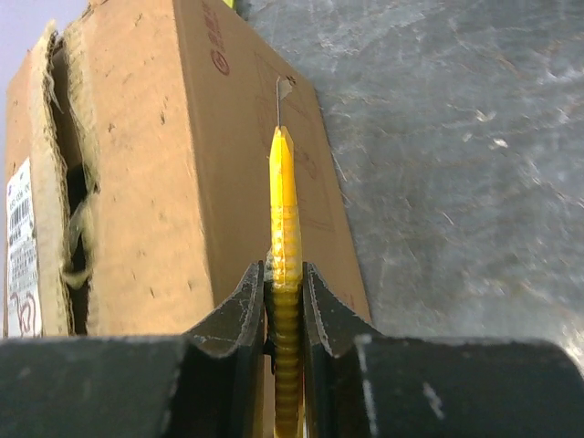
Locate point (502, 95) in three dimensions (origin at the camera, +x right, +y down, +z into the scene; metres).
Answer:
(0.158, -0.093, 0.263)

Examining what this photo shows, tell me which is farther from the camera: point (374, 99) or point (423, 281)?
point (374, 99)

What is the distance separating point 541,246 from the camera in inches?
9.45

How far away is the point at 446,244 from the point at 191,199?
0.662 feet

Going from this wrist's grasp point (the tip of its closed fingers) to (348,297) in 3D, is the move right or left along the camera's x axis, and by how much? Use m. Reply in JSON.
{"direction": "right", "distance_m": 0.045}

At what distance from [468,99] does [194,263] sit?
245mm

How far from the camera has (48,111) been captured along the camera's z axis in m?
0.213

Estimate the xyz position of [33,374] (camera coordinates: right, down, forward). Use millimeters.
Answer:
(-23, 14, 32)

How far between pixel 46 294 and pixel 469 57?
0.336 m

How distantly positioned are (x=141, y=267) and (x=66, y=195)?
81 mm

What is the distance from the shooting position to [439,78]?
11.35 inches

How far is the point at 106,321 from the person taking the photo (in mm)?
174

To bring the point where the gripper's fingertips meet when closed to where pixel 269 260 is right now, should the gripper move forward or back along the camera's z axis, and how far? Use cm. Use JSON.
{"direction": "back", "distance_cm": 3.0}

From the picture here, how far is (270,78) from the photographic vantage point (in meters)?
0.253

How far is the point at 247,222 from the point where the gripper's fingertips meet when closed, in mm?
35

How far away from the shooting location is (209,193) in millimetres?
155

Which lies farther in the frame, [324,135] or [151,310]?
[324,135]

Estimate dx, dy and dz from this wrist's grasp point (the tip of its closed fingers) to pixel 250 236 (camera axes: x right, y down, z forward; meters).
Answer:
(-0.017, -0.013, 0.021)

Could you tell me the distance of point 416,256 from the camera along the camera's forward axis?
0.281 metres

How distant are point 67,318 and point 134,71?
135 mm

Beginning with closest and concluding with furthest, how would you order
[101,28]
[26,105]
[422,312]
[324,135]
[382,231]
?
[101,28] → [26,105] → [422,312] → [382,231] → [324,135]

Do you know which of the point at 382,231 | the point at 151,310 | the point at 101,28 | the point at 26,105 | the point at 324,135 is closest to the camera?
the point at 151,310

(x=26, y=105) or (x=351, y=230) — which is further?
(x=351, y=230)

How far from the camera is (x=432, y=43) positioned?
0.294m

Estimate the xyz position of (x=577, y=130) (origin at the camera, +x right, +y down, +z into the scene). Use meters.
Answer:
(0.193, -0.060, 0.237)

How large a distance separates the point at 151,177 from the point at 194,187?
29 mm

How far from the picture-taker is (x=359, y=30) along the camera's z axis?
0.331 m
